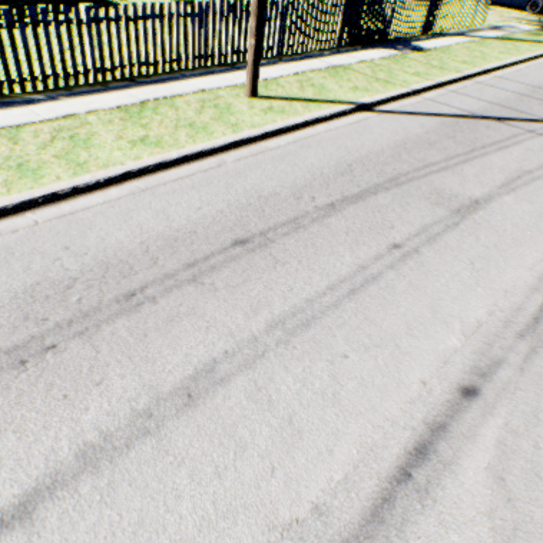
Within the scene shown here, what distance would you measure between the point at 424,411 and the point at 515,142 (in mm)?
7031

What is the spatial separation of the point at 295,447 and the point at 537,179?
638cm

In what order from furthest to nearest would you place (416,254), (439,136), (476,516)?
(439,136) → (416,254) → (476,516)

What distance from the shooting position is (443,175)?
279 inches

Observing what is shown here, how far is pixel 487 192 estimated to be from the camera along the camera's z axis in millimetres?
6744

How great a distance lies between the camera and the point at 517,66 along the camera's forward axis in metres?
14.3

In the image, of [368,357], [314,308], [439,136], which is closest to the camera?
[368,357]

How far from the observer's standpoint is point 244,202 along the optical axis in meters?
5.77

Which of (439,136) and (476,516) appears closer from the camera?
(476,516)

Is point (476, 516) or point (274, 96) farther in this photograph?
point (274, 96)

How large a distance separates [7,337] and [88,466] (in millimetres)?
1419

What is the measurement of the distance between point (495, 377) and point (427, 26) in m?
16.2

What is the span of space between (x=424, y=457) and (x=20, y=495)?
2.58 metres

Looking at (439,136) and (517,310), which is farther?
(439,136)

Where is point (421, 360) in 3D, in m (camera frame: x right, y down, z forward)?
(1.27, 0.76, 3.86)

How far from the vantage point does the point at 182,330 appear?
3.86m

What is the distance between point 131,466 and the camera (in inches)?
111

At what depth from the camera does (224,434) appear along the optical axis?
3084 millimetres

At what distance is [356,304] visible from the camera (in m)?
4.37

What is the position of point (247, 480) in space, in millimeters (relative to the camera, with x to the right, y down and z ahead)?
(-156, 1334, 2835)

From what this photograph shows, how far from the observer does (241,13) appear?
34.4 ft

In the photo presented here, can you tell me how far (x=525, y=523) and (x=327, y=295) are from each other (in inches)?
92.5

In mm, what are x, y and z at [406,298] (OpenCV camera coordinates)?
(1320, 282, 4524)
